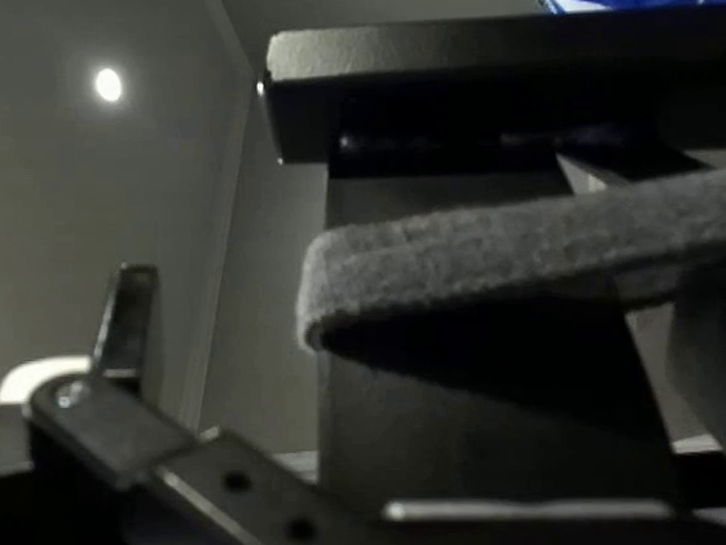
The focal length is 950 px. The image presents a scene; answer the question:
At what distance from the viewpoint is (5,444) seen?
0.361 feet

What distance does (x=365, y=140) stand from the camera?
0.726ft

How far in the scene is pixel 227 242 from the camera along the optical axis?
445.3 centimetres

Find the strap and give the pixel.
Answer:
(579, 245)

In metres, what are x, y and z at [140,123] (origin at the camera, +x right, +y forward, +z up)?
(-0.927, 3.850, 0.620)

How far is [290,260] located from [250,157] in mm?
853

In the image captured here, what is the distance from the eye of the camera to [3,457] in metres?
0.11

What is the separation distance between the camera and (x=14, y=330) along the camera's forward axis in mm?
2804

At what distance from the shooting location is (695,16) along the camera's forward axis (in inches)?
8.33

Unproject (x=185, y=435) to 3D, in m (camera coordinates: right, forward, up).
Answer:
(-0.019, 0.104, -0.018)

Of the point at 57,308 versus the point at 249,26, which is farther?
the point at 249,26

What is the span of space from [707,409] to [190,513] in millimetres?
101

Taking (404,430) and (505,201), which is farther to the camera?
(505,201)

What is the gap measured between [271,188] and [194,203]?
1.545 ft

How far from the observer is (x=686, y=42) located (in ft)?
0.68

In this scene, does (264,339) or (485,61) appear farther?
(264,339)

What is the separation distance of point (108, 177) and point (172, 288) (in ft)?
1.93

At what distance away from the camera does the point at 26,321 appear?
9.414 feet
